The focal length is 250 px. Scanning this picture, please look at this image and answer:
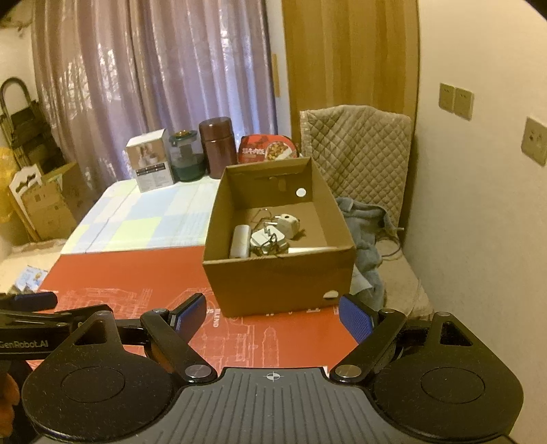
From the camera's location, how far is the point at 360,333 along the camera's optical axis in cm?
9.9

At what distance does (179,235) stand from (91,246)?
30.1 cm

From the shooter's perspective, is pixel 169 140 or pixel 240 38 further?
pixel 240 38

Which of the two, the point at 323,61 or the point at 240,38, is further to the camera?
the point at 240,38

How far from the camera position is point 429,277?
35.27 inches

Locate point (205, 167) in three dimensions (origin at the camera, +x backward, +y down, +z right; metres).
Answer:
(-0.879, -0.247, -0.235)

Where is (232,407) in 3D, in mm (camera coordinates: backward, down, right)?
(-45, 36, -8)

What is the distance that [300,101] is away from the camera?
79.8 cm

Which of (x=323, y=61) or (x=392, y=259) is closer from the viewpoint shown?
(x=323, y=61)

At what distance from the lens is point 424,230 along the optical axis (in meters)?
0.922

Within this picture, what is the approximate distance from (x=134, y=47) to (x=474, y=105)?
1.851 meters

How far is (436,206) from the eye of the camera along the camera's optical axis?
0.818m

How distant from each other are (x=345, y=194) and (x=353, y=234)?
0.154 m

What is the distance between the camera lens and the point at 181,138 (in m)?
0.772

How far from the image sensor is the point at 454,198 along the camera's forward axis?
69.9 centimetres

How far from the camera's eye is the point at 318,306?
42.0cm

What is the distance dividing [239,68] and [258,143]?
3.197 feet
